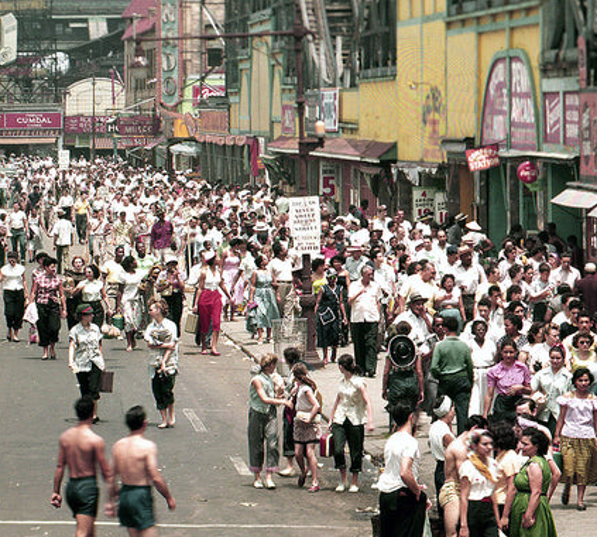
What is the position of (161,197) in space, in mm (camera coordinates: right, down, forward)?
(-4296, -2242, 56690)

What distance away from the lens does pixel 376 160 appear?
167 ft

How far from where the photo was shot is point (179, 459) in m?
18.9

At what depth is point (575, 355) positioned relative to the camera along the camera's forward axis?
1675 cm

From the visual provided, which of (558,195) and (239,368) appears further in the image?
(558,195)

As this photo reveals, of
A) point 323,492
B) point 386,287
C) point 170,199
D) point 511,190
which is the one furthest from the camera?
point 170,199

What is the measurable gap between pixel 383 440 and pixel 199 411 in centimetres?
322

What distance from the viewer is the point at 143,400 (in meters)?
23.3

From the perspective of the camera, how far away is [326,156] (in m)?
56.5

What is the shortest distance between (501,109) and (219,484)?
23.1 m

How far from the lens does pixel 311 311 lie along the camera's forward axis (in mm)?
28053

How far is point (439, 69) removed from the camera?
148 feet

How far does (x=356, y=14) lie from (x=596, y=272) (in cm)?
4575

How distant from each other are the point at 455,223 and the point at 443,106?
6755 mm

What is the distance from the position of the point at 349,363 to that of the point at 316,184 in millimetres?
50921

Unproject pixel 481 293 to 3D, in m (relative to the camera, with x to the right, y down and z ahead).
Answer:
(2.43, 0.33, 23.69)

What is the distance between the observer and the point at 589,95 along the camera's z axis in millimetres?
32082

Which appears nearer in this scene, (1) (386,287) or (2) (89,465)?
(2) (89,465)

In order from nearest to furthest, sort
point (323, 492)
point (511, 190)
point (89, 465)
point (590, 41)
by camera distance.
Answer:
1. point (89, 465)
2. point (323, 492)
3. point (590, 41)
4. point (511, 190)

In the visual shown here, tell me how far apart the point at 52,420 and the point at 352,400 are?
560cm

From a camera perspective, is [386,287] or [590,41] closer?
[386,287]

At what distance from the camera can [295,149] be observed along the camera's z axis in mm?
65957

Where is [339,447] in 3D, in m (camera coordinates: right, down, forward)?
(0.40, 1.74, 17.52)
